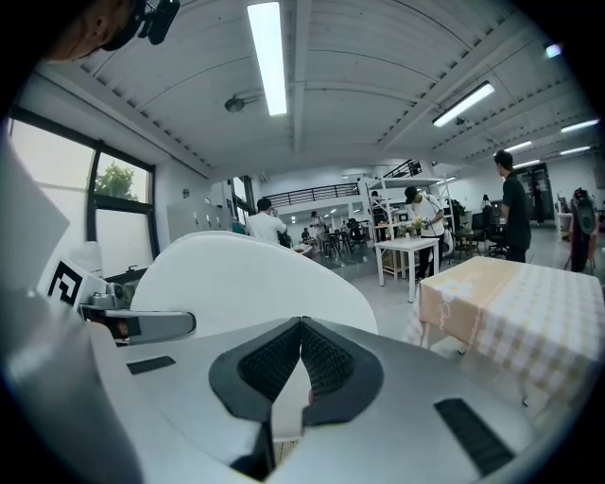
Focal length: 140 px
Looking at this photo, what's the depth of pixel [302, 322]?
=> about 10 cm
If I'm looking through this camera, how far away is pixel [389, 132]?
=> about 210 cm
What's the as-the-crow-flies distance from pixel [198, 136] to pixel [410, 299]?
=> about 374 cm
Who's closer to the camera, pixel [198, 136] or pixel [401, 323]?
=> pixel [401, 323]
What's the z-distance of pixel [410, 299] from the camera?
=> about 153 cm
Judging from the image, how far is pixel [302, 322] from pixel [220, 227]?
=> about 236 cm
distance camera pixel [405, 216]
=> about 236 cm
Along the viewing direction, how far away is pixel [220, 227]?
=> about 206 cm
